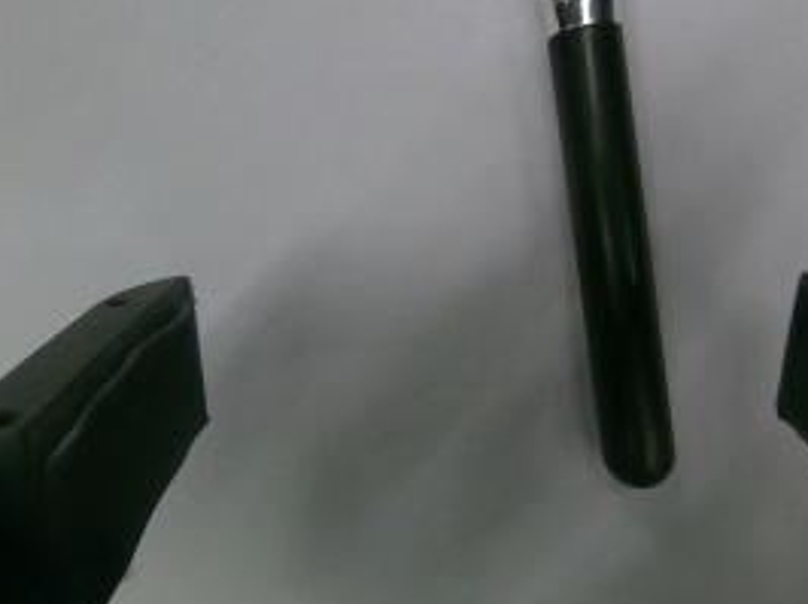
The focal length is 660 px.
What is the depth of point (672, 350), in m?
0.116
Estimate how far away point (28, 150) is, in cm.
11.8
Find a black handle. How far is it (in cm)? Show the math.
Position in the image: (587, 56)
Endpoints: (584, 30), (642, 484)
Size in the image = sqrt((642 - 584)**2 + (484 - 30)**2) = 458 px
Real size ~ 7.4 cm
Distance = focal length * real size / size in the image = 660 * 7.4 / 458 = 10.7 cm
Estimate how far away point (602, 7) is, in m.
0.101
